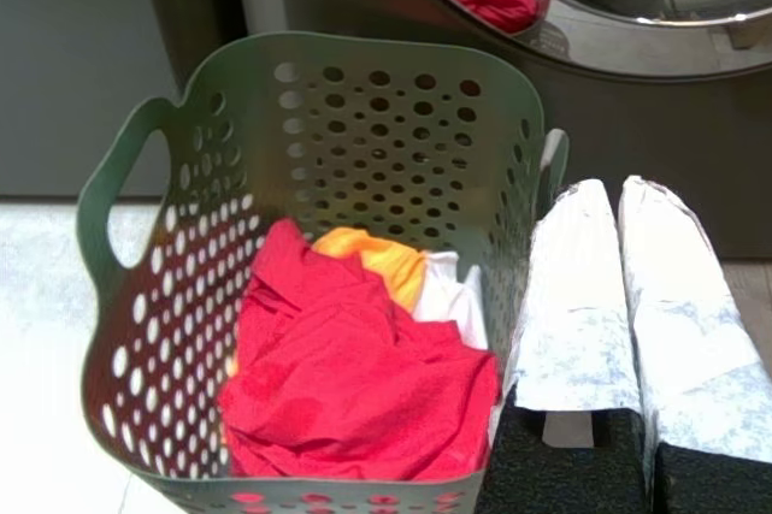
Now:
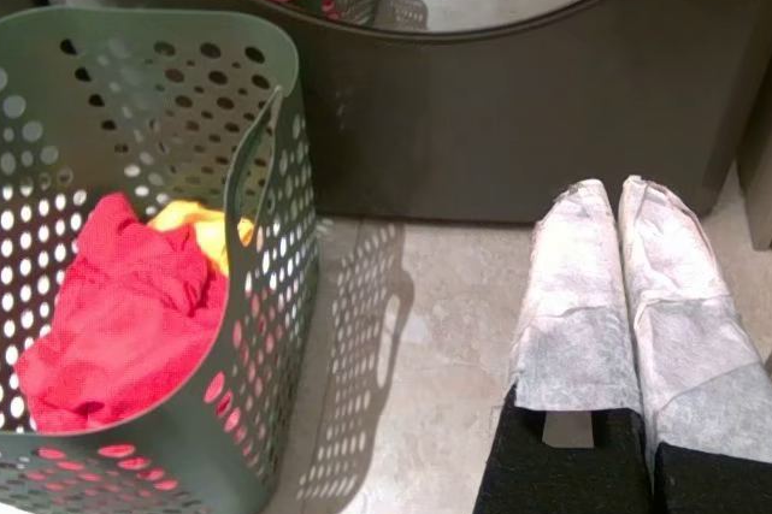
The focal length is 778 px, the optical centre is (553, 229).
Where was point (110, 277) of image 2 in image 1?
[300, 307]
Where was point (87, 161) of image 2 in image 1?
[267, 186]
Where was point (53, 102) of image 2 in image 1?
[254, 127]
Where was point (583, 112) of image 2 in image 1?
[757, 157]
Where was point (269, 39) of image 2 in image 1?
[492, 75]
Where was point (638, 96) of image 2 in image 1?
out of view
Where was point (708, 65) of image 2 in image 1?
out of view
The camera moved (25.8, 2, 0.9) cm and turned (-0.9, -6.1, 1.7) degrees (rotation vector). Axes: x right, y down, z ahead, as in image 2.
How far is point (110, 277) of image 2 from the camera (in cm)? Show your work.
In image 1: (300, 307)
Lens distortion: small
Without the rotation = (300, 307) rotated by (0.9, 6.1, -1.7) degrees = (391, 299)
Shift in x = 391 - 110 = 281 px
Pixels from centre = 391 - 553 = -162 px
Depth = (focal length · move right - pixels from centre · move ahead) / shift = (778 · 25.8 - (-162) · 0.9) / 281 = (20072.4 - (-145.8)) / 281 = 20218.2 / 281 = 72.0 cm
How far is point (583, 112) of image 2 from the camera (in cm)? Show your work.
In image 1: (757, 157)
Lens distortion: small
Without the rotation = (757, 157) rotated by (0.9, 6.1, -1.7) degrees = (846, 134)
Shift in x = 846 - 583 = 263 px
Pixels from centre = 846 - 553 = 293 px
Depth = (focal length · move right - pixels from centre · move ahead) / shift = (778 · 25.8 - 293 · 0.9) / 263 = (20072.4 - 263.7) / 263 = 19808.7 / 263 = 75.3 cm
